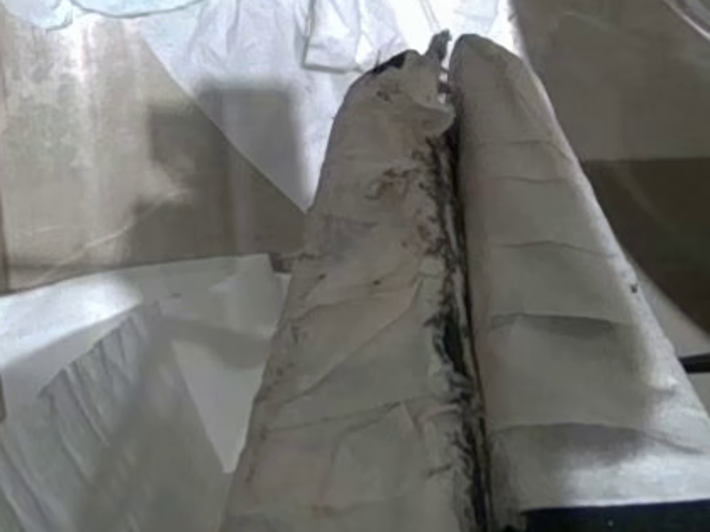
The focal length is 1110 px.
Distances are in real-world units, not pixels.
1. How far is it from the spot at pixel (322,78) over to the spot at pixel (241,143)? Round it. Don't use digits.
six centimetres
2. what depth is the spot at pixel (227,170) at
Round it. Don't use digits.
sixty centimetres
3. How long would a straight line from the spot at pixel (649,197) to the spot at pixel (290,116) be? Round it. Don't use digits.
nineteen centimetres
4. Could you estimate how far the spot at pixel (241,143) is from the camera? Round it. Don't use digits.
sixty centimetres
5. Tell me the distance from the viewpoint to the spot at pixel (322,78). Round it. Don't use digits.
fifty-eight centimetres
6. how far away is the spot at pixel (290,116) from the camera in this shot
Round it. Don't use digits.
fifty-nine centimetres
